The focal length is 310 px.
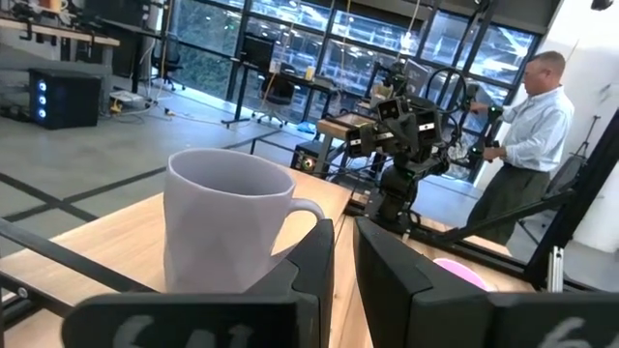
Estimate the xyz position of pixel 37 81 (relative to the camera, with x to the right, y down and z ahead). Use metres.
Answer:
(-2.438, -0.846, 2.743)

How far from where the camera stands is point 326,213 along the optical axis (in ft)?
1.524

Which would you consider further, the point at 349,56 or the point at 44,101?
the point at 349,56

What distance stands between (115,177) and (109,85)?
1.626m

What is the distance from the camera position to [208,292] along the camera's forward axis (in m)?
0.230

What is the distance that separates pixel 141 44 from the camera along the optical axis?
14.212 ft

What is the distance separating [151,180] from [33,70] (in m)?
1.500

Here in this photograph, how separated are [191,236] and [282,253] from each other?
0.081m

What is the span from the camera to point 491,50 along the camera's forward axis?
418.6 cm

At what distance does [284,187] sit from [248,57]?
494.2 cm

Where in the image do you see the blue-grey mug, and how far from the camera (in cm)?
(227,222), 19.5 cm

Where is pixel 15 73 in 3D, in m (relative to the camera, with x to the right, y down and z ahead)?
(-2.825, -0.984, 2.956)

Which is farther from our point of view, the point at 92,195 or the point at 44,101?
the point at 44,101

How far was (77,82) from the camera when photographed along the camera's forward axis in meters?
2.931

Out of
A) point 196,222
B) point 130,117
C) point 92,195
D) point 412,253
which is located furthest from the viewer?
point 130,117

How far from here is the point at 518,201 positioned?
1.876 meters

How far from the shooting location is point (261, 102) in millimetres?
5056

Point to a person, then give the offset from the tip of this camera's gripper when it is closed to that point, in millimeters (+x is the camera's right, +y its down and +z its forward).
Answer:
(527,135), offset (1246, -261, 1705)

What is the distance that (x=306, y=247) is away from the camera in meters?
0.080
